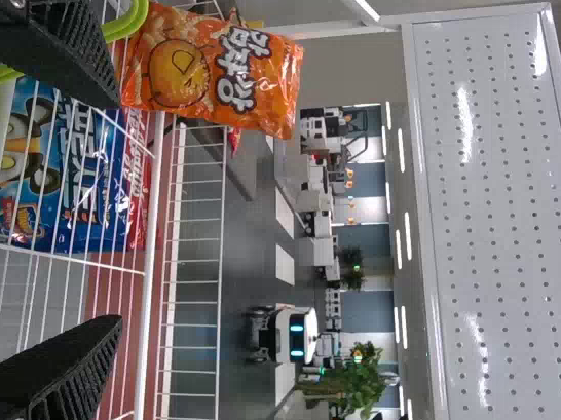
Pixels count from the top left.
Query: quick check: point (500, 0) or point (48, 202) closer to cam?
Result: point (48, 202)
Query: Quick check: how far is the perforated white panel at (511, 222) from point (127, 120)? Roughly is fine.
Result: approx. 48 centimeters
Query: How far away does point (127, 120) sit from the point where this was shot? Roughly is fine.
Result: approx. 51 centimeters
Query: Of point (325, 75) and the perforated white panel at (511, 222), which lies nearer to the camera?
Result: the perforated white panel at (511, 222)
